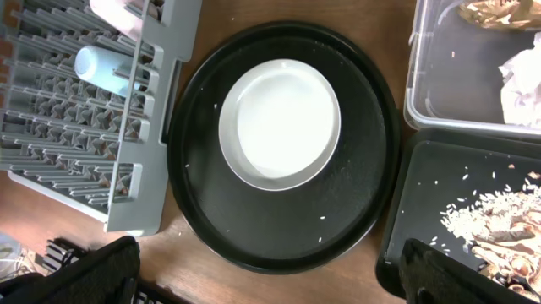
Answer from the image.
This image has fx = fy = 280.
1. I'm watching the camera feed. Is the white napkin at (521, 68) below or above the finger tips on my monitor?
Above.
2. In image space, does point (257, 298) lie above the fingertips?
Nope.
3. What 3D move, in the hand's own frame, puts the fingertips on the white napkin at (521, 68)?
24.5 centimeters to the right; 3.4 centimeters up; 20.5 centimeters forward.
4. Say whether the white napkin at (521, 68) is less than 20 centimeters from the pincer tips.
Nope.
